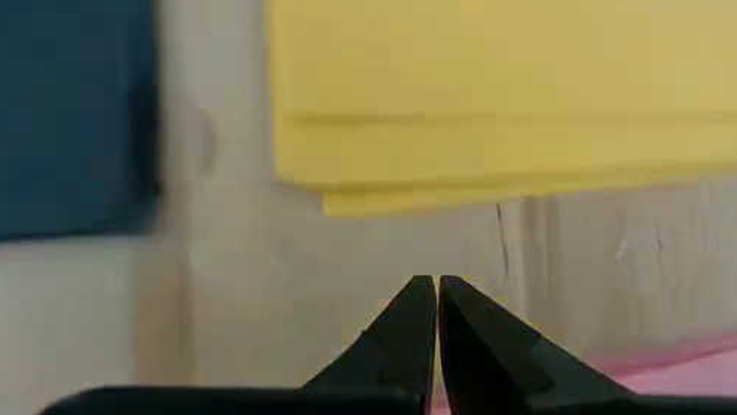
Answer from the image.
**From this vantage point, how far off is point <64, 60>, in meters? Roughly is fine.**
0.14 m from the camera.

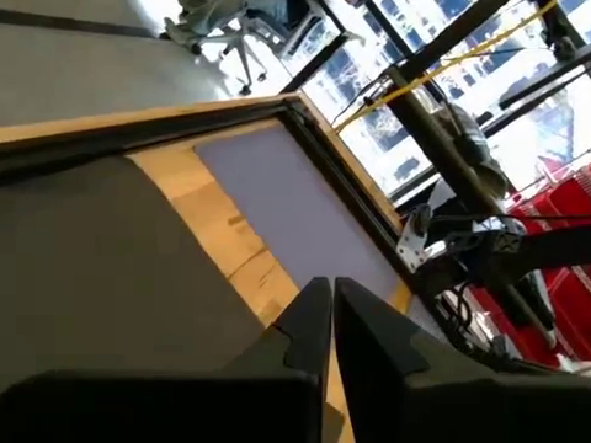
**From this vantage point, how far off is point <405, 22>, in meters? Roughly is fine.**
2.92 m from the camera.

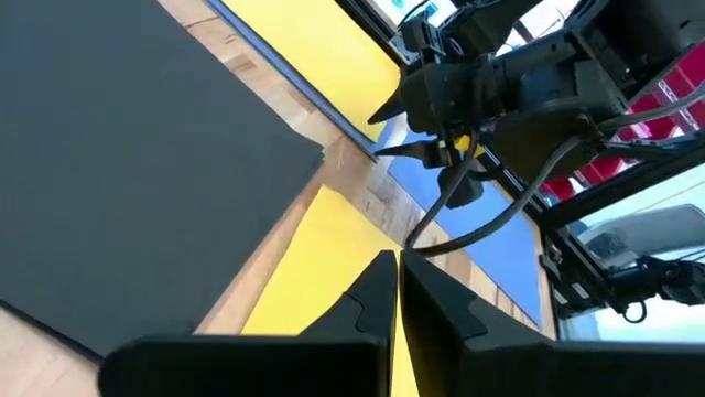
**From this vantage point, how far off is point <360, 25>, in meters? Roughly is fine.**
0.58 m from the camera.

